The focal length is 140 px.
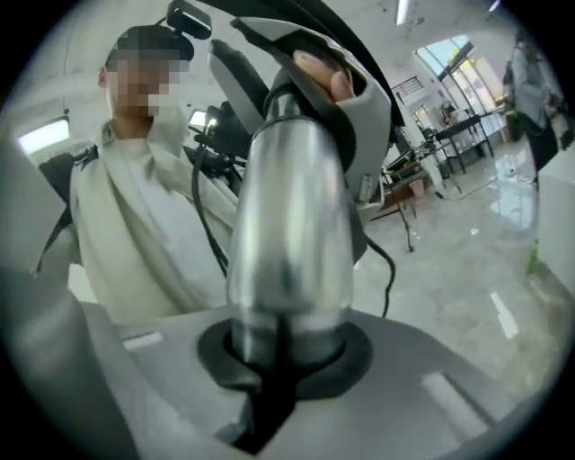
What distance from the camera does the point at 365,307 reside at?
966mm

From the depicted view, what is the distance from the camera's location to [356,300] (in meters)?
1.08
